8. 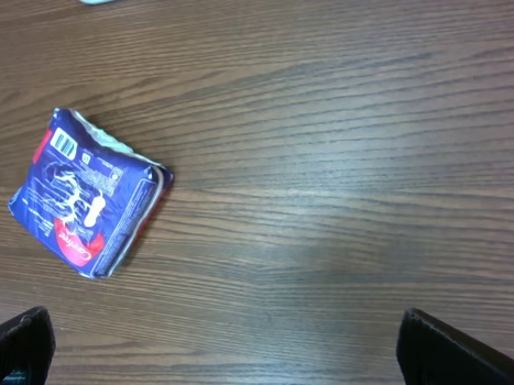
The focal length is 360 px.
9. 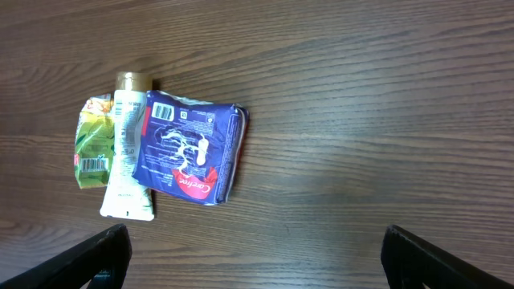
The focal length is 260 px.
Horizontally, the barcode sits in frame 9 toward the left.
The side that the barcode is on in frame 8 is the left.
